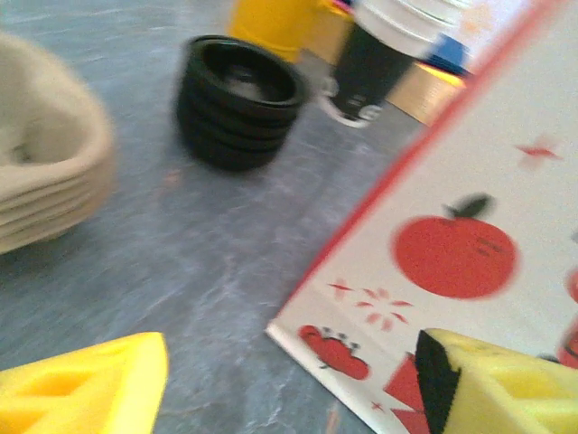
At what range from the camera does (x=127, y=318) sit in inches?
6.92

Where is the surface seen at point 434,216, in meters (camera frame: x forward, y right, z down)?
(0.117, 0.050, 0.000)

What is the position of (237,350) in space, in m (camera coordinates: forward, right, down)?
(0.187, -0.025, 0.070)

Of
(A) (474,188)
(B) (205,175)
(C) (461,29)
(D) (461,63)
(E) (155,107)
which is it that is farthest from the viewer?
(C) (461,29)

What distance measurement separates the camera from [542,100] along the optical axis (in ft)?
0.29

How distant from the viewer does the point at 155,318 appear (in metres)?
0.18

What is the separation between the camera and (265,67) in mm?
273

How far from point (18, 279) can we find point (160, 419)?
0.09 meters

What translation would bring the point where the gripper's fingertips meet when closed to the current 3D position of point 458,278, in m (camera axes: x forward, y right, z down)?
(0.029, 0.059, -0.014)

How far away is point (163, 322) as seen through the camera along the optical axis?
181 mm

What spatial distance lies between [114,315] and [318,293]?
0.332 feet

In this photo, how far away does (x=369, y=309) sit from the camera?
0.489 ft

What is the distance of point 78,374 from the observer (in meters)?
0.07

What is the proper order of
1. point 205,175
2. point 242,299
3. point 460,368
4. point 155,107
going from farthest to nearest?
point 155,107, point 205,175, point 242,299, point 460,368

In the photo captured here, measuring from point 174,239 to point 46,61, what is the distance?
0.359 ft

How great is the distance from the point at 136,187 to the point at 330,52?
348 mm

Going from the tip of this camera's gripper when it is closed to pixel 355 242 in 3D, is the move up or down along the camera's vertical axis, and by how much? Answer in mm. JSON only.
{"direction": "up", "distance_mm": 25}

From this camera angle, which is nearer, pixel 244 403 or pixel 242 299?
pixel 244 403

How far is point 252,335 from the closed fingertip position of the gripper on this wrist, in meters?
0.11

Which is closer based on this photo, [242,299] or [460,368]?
[460,368]

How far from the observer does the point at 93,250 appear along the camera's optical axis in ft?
0.62

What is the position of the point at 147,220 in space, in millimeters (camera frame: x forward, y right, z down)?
(216, -83, 1)

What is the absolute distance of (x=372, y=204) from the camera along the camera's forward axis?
131mm

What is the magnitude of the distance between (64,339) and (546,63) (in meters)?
0.20

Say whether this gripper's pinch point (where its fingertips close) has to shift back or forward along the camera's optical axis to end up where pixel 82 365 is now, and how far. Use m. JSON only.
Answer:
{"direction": "back", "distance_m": 0.021}

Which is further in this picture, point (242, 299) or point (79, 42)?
point (79, 42)

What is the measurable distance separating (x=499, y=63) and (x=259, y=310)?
0.17m
